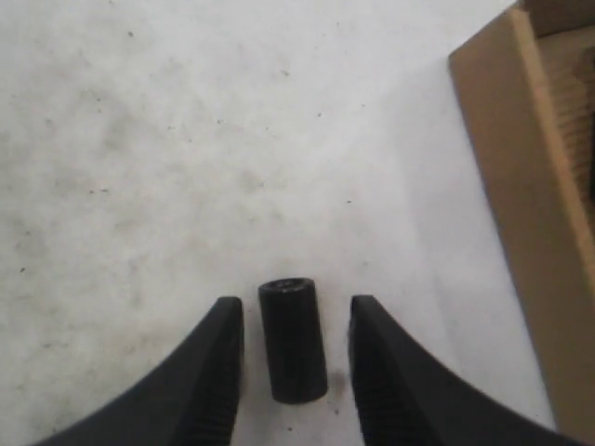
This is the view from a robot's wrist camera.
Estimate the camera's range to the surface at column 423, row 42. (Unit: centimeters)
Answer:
The surface at column 423, row 42 sits about 16.0 centimeters away.
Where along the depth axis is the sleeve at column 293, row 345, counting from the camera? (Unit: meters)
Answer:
0.132 meters, roughly.
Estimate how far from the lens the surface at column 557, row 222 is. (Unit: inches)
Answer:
Close to 5.1 inches.
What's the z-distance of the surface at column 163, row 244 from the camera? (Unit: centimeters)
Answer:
Depth: 14.2 centimeters.
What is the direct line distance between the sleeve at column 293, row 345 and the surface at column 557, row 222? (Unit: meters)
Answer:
Somewhere around 0.083 meters.
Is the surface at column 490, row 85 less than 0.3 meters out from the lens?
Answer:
Yes.
